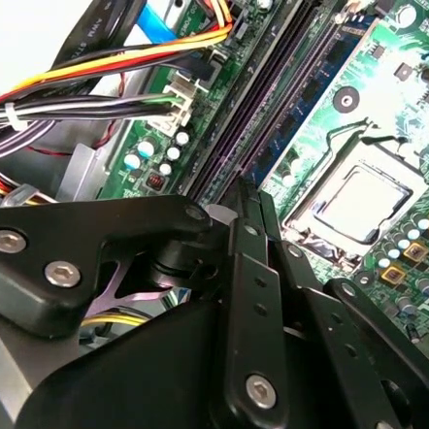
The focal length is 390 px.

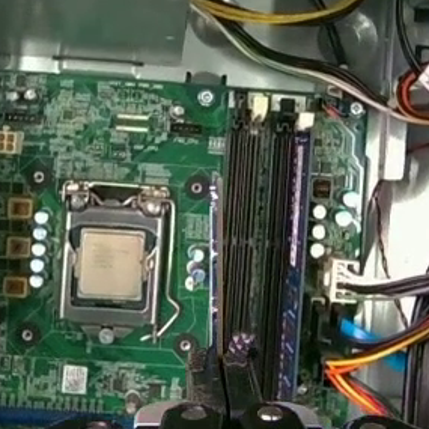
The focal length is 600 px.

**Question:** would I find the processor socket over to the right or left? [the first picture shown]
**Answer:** right

